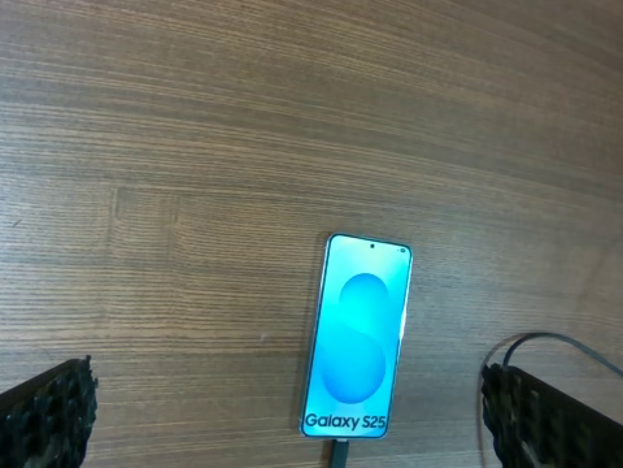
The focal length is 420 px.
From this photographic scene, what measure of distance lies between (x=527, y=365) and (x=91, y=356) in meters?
0.350

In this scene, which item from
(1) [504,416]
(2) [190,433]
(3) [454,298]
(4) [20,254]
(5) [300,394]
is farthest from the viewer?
(3) [454,298]

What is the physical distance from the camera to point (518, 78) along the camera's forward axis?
377mm

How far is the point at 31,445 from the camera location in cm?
7.6

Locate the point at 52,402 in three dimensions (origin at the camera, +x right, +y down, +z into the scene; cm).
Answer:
(-5.0, 3.3, 7.9)

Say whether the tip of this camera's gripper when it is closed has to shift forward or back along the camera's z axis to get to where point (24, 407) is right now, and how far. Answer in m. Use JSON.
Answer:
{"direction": "back", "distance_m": 0.023}

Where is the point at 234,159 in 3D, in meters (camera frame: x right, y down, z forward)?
(-0.053, -0.051, 0.287)

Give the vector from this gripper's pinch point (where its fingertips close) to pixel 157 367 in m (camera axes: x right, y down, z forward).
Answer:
(-0.095, 0.052, 0.171)

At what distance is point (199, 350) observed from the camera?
27.6cm

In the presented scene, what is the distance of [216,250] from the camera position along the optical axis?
0.922ft

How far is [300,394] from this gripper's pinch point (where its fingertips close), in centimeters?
22.0

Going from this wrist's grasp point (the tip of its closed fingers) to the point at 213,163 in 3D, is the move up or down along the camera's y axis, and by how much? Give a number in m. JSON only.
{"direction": "up", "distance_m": 0.082}

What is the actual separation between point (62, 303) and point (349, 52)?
0.263 m

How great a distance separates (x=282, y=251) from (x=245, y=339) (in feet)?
0.215

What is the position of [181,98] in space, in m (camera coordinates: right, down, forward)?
(-0.086, -0.090, 0.275)

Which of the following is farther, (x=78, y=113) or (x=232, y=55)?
(x=232, y=55)

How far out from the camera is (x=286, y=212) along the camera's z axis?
299 millimetres

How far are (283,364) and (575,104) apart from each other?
359mm

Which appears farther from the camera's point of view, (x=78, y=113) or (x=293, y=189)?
(x=293, y=189)

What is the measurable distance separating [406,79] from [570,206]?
0.656 feet

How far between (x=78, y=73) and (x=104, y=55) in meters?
0.020

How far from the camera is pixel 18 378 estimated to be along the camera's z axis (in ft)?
0.783

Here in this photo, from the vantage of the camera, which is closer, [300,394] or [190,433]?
[190,433]

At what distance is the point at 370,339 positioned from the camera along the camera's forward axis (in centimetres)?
31.0

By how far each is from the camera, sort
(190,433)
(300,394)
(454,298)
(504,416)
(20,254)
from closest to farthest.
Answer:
(504,416), (20,254), (190,433), (300,394), (454,298)

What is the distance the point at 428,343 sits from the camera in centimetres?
33.8

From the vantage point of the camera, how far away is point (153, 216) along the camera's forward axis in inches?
10.53
